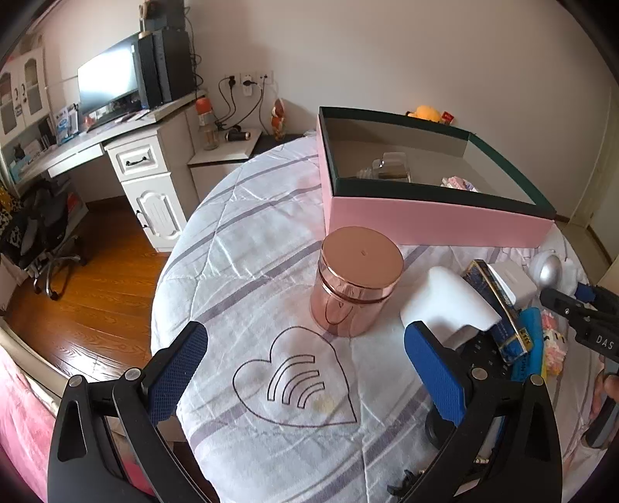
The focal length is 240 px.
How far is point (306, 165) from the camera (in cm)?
28.4
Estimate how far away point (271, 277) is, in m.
0.166
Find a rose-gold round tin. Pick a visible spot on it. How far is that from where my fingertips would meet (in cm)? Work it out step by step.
Where the fingertips would meet: at (303, 316), depth ≈ 13.1 cm
Rose-gold round tin: at (359, 262), depth ≈ 11.6 cm
Forward = object depth - fingertip depth = 11.6 - 13.1 = -1.5 cm
Right of the fingertips ≈ 2.8 cm
Down from the fingertips ≈ -3.1 cm
Total distance = sqrt(forward^2 + right^2 + down^2) = sqrt((-1.5)^2 + 2.8^2 + (-3.1)^2) = 4.4 cm
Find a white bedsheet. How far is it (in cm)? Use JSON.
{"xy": [269, 437], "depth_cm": 9.6}
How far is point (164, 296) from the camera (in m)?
0.159
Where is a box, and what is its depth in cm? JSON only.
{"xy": [501, 205], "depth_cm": 15.8}
